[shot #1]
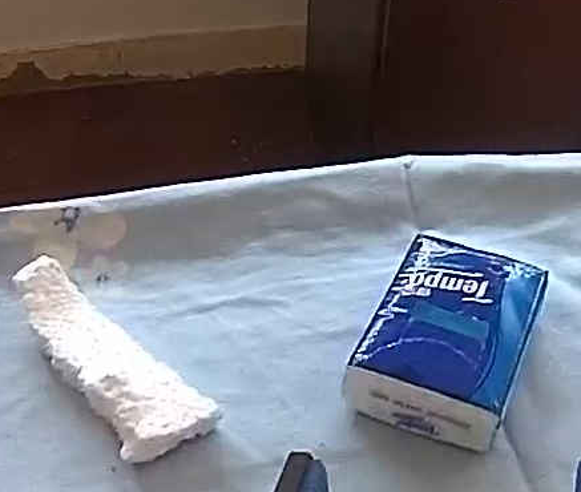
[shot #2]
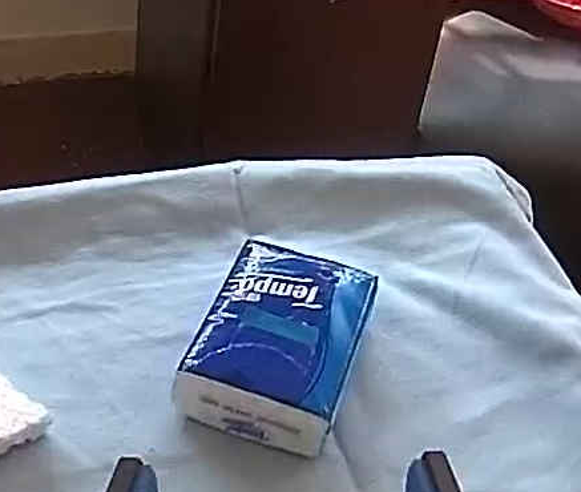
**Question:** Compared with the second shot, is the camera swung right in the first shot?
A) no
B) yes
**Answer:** A) no

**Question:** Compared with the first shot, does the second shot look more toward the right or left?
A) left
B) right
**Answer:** B) right

